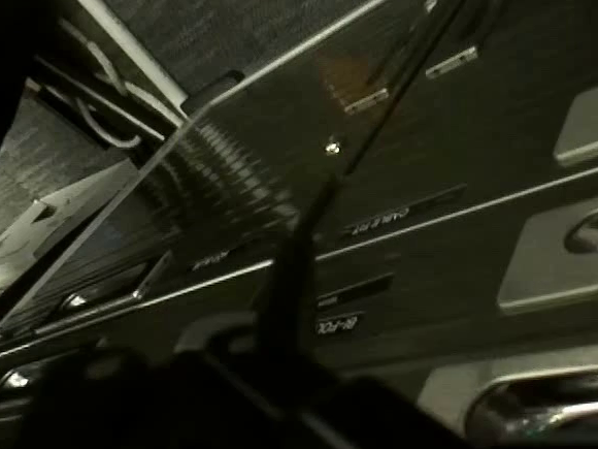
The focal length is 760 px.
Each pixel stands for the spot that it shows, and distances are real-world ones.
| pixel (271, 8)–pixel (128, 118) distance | 0.59 m |
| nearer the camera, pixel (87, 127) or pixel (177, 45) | pixel (177, 45) |
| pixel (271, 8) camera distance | 1.58 m |
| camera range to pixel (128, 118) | 2.00 m |
